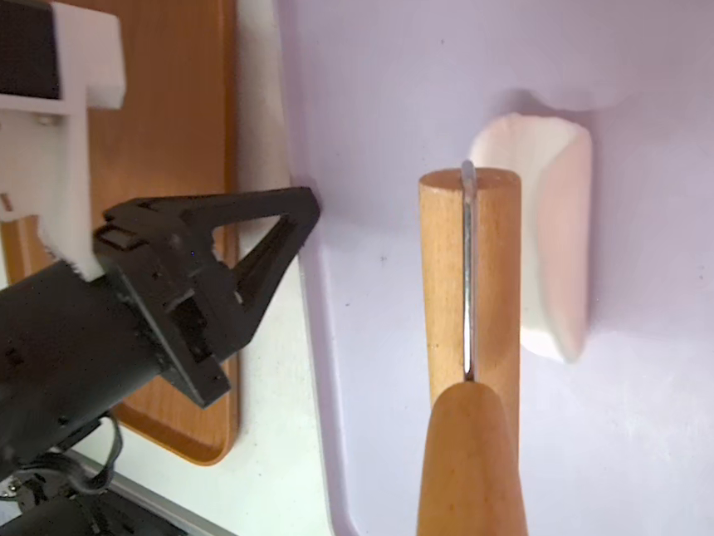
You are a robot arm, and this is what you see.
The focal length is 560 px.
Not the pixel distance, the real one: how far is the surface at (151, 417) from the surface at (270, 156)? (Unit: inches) ~8.6 inches
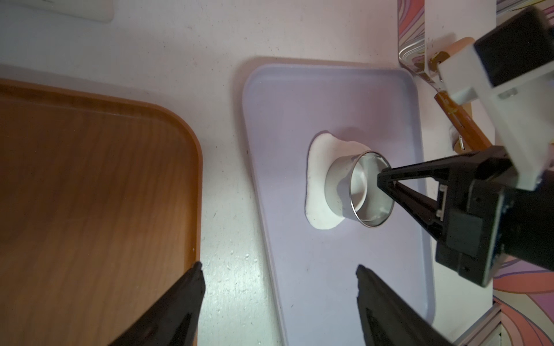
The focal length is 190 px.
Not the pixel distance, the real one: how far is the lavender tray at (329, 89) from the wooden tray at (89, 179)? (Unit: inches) ~8.7 inches
